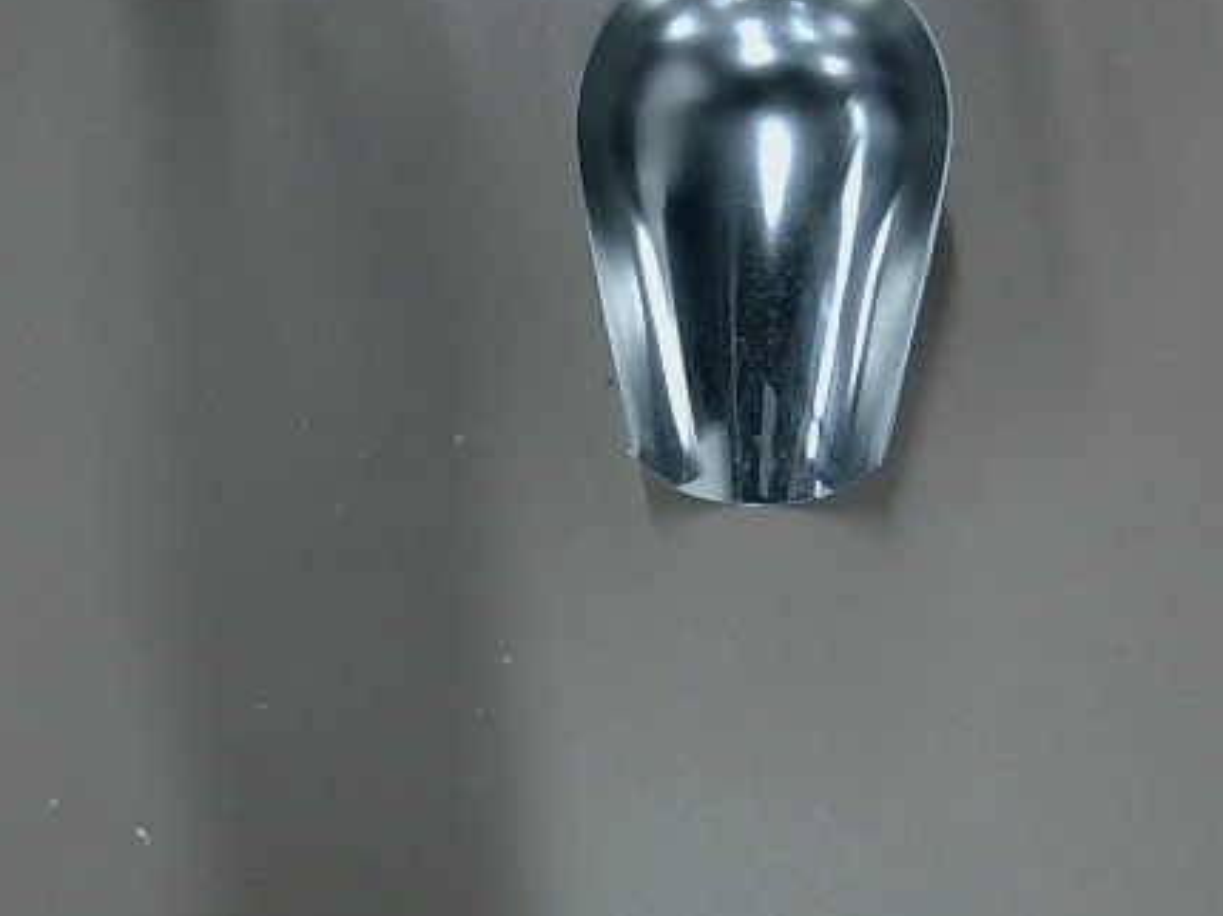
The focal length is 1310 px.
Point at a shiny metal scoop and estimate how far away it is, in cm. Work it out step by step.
Position in the image: (766, 118)
Endpoints: (581, 150), (948, 150)
Apparent span = 948 - 581 = 367 px
True span ≈ 9.4 cm
Depth = focal length · true span / apparent span = 1310 · 9.4 / 367 = 33.6 cm
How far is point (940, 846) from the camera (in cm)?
36.9
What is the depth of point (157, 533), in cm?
37.1
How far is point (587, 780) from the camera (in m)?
0.370
